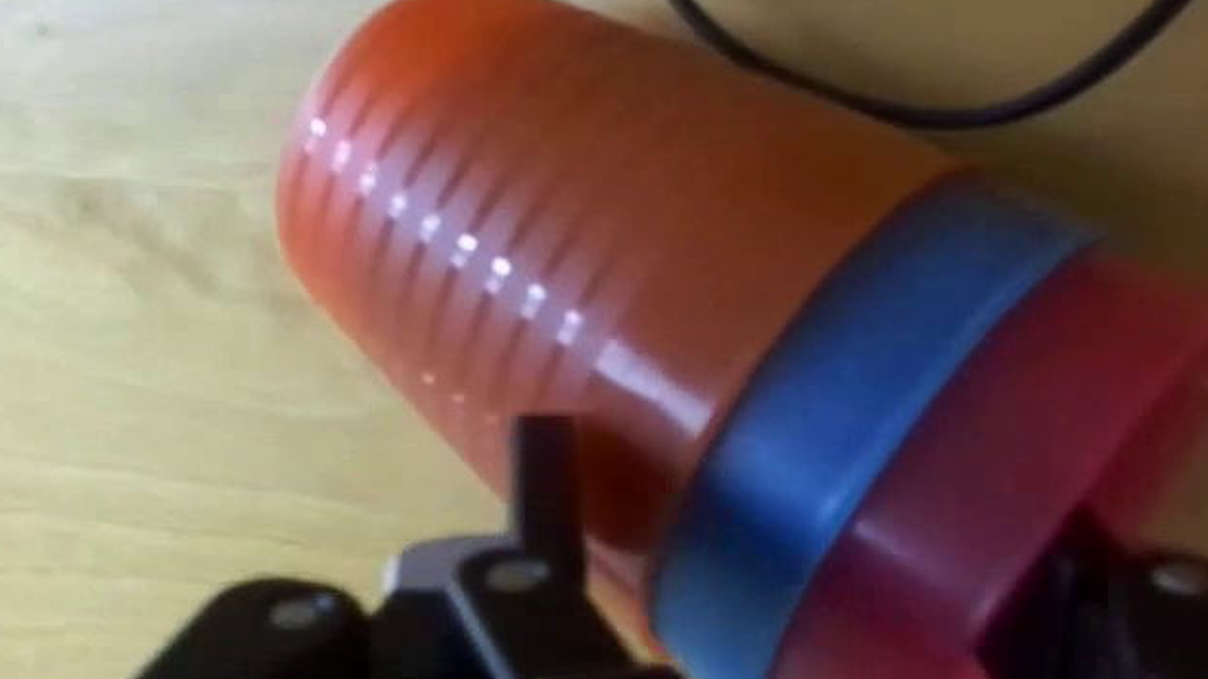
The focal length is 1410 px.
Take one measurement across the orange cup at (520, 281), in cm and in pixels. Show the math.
True size ~ 6.1 cm
Edge pixels: (424, 415), (690, 47)
Apparent size = sqrt((690 - 424)**2 + (415 - 47)**2) = 454 px
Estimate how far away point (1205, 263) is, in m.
0.187
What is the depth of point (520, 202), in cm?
17.3
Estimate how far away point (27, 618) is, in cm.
34.5
